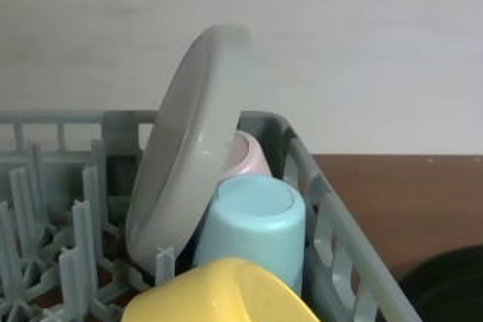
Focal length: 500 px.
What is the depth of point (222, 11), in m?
0.548
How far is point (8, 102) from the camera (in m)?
0.595
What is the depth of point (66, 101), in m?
0.596
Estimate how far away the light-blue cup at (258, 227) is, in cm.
27.8
